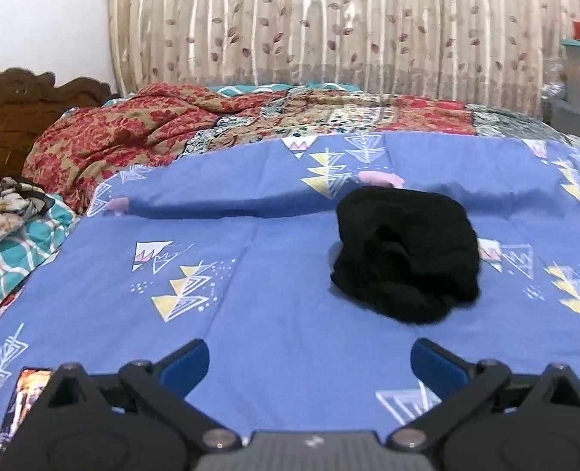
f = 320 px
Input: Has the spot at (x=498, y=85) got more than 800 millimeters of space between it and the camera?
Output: Yes
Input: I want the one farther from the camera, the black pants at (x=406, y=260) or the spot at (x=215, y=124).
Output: The spot at (x=215, y=124)
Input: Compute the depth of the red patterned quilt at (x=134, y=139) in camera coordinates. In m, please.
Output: Roughly 0.836 meters
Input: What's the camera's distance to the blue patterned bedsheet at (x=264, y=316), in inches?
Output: Roughly 15.1 inches
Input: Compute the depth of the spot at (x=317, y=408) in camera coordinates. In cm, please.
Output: Roughly 26.9 centimeters
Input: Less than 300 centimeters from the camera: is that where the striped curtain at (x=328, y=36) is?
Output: Yes
